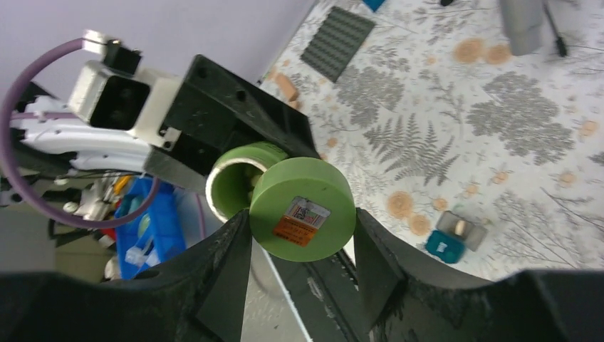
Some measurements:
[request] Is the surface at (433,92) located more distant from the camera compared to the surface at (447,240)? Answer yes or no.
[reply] Yes
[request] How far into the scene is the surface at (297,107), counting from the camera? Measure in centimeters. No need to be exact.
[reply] 64 cm
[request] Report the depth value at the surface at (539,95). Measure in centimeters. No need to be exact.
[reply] 36 cm
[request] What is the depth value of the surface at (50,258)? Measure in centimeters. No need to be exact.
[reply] 196 cm
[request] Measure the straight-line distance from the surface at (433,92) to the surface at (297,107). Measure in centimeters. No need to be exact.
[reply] 28 cm
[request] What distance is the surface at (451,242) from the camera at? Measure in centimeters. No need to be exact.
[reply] 37 cm
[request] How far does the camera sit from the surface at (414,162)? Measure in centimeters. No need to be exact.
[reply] 45 cm
